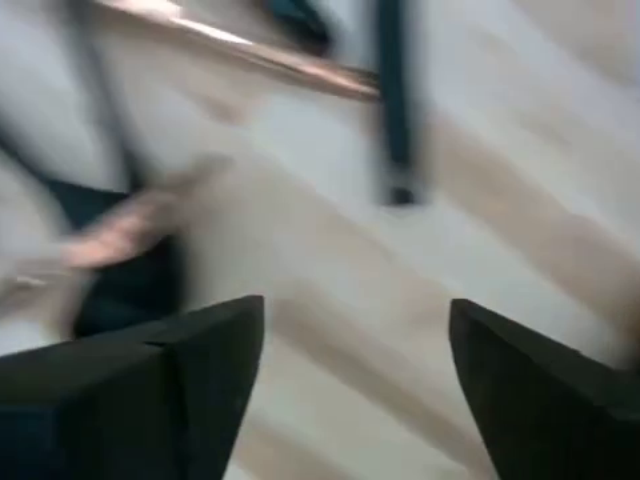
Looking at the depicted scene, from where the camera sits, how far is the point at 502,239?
0.268 m

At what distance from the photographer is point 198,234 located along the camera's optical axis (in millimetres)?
266

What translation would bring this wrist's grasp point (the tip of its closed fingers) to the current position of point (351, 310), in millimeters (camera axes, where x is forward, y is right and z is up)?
(165, 10, -25)

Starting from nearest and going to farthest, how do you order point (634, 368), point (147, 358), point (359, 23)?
point (147, 358) → point (359, 23) → point (634, 368)

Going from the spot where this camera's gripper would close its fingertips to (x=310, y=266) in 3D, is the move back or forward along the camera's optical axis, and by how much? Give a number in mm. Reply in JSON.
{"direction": "forward", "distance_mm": 161}

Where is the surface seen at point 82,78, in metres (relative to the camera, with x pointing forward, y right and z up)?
(0.252, -0.140, 0.095)

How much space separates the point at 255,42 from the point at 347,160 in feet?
0.282

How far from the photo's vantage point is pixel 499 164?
0.856ft

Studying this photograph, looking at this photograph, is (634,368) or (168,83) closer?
(168,83)

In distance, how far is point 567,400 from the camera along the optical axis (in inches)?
2.49

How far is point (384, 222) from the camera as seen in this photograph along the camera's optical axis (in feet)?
0.873

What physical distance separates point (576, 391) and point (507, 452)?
0.086 feet

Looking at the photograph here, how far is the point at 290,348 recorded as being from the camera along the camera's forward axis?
27.8cm

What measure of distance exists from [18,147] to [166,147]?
9.0 cm

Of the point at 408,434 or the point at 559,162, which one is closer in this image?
the point at 559,162

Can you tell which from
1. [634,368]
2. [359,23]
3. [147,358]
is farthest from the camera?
[634,368]

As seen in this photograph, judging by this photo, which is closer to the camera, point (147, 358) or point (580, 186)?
point (147, 358)

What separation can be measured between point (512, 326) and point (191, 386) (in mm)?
63

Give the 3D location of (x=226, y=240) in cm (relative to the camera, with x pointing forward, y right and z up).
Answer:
(26.7, -5.8, 0.0)

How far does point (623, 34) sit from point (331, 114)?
173 millimetres

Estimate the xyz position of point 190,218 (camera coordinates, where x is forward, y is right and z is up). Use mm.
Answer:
(265, -80, 13)

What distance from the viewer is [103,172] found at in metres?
0.261

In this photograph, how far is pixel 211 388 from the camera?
0.071 metres

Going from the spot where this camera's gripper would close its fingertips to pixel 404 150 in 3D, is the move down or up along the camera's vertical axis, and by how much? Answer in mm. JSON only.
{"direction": "up", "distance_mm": 72}

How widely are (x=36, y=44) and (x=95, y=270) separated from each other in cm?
13.6

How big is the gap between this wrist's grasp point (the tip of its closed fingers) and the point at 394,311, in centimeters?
17.1

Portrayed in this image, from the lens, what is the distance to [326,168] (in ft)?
0.856
